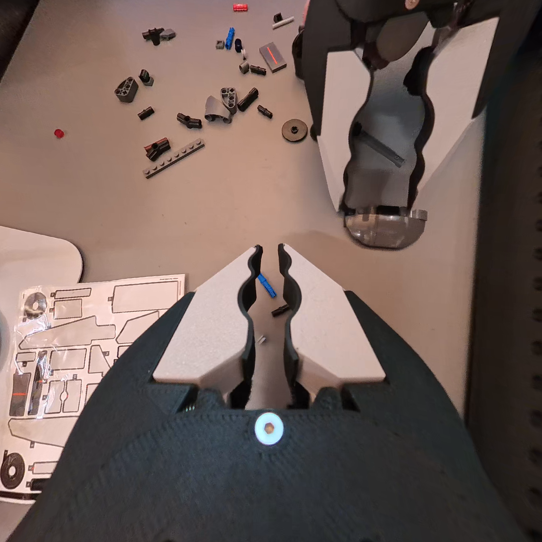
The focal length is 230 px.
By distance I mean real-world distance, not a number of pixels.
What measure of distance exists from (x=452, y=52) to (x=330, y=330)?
0.490 ft

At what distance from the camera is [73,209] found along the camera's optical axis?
21.9cm

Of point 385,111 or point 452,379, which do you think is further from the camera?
point 385,111

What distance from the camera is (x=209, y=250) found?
0.662ft

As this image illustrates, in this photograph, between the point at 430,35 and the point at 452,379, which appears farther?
the point at 430,35

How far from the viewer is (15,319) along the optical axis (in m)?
0.199

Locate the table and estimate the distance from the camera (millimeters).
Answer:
(205,205), 210 millimeters

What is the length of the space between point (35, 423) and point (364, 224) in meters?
0.305

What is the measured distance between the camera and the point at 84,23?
26.1 cm

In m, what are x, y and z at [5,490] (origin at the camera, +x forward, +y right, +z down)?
(0.172, -0.200, 0.166)

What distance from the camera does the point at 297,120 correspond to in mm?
217

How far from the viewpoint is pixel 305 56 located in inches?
4.97

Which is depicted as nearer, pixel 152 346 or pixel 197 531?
pixel 197 531

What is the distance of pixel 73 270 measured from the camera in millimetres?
204

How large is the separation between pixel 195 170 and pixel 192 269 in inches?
3.80

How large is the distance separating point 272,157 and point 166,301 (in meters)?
0.162

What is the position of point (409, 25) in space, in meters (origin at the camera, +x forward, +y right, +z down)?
(0.118, 0.072, -0.128)

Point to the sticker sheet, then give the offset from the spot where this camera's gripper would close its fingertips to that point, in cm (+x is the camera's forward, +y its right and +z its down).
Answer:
[73, 337], offset (4.0, -16.7, 7.2)

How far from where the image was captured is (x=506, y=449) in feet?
0.469
